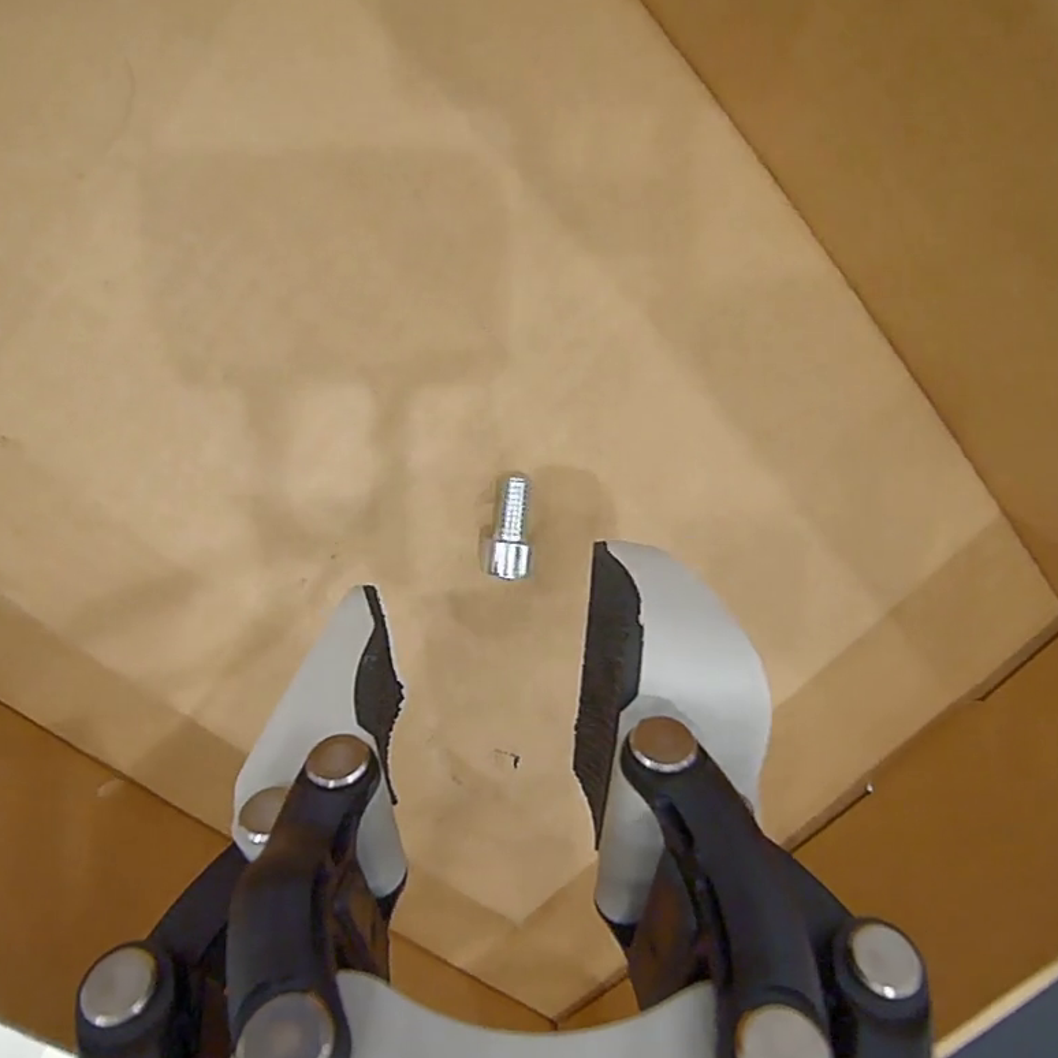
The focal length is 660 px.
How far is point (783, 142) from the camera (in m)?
0.12
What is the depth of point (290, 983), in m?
0.06
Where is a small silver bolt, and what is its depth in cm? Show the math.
Location: (511, 524)
Opposite edges: (507, 476), (507, 580)
Size in the image = 580 - 476 = 104 px
Real size ~ 2.3 cm
Depth = focal length * real size / size in the image = 660 * 2.3 / 104 = 14.6 cm
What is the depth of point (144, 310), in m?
0.13
